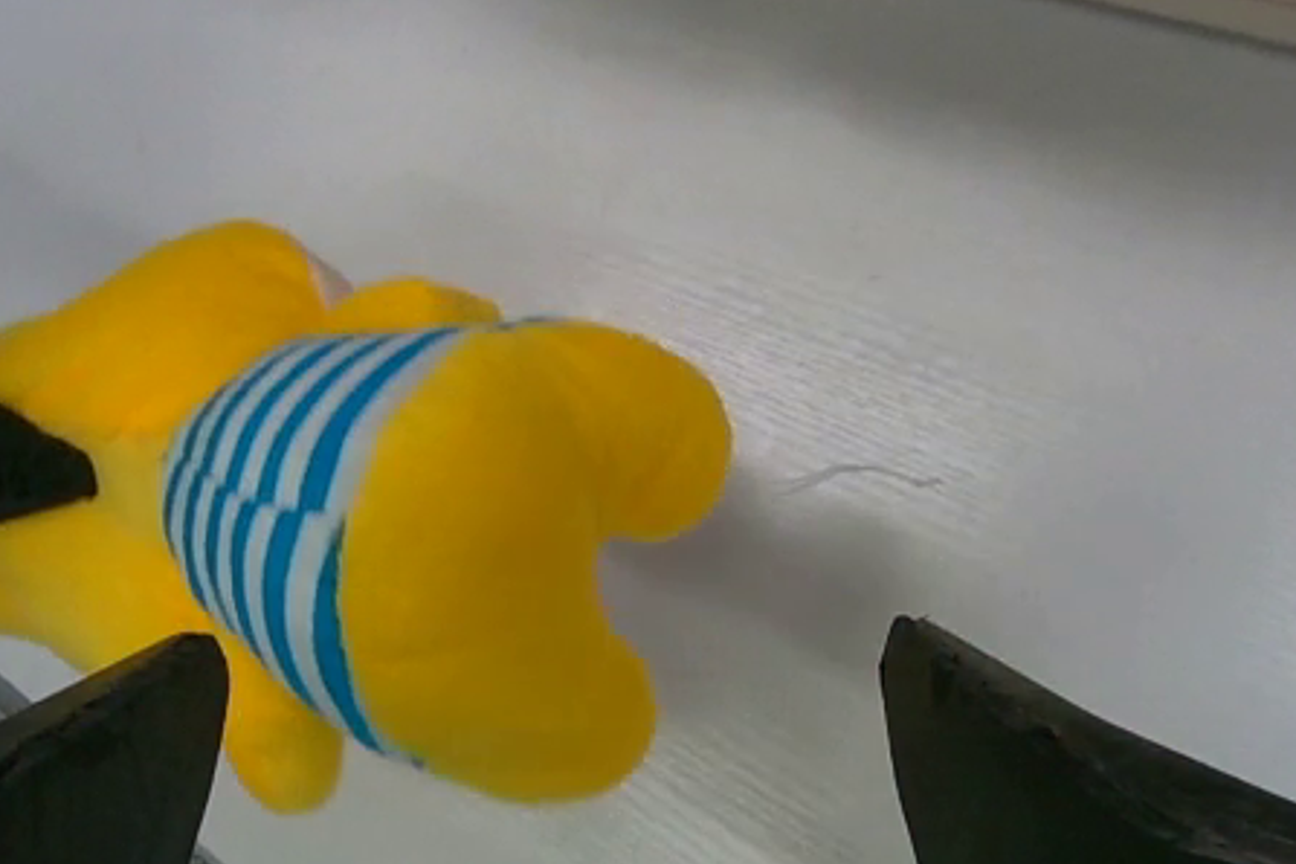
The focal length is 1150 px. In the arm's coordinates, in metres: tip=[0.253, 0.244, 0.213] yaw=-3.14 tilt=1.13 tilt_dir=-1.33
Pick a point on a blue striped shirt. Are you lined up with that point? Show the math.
Blue striped shirt: pixel (268, 468)
Spot straight below the gripper: (878, 690)
Gap right in the picture ≈ -0.057 m
Gap up in the picture ≈ 0.032 m
Picture right, in the arm's axes = (cos(yaw), sin(yaw)) = (cos(-3.14), sin(-3.14)) = (-1.000, -0.002)
Picture up, in the arm's axes = (-sin(yaw), cos(yaw)) = (0.002, -1.000)
Move = gap right × picture right + gap up × picture up = -0.057 × (-1.000, -0.002) + 0.032 × (0.002, -1.000) = (0.057, -0.032) m
Target = tip + move = (0.253, 0.244) + (0.057, -0.032) = (0.310, 0.212) m
Distance to move = √(0.057² + (-0.032)²) = 0.065 m
Lined up (within 0.02 m)? 0.065 ≥ 0.02, so no
